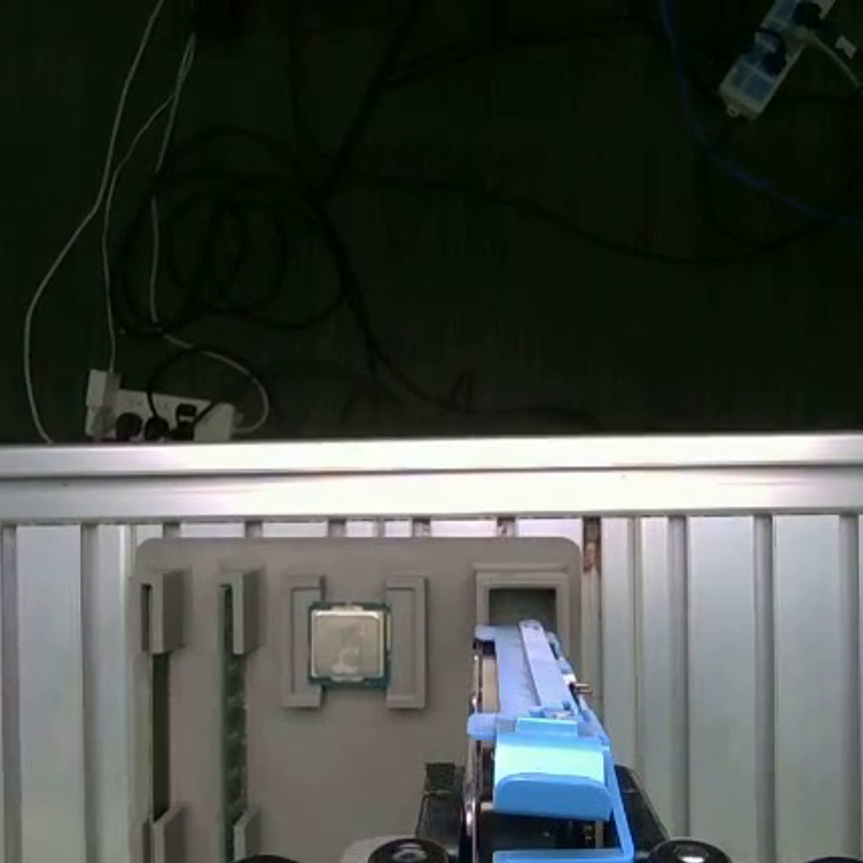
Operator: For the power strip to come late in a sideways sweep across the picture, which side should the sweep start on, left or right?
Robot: Right
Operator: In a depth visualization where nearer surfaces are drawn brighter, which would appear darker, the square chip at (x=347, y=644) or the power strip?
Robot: The power strip
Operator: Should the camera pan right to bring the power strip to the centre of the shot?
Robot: No
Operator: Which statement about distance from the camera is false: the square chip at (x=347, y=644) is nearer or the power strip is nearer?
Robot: The power strip is nearer
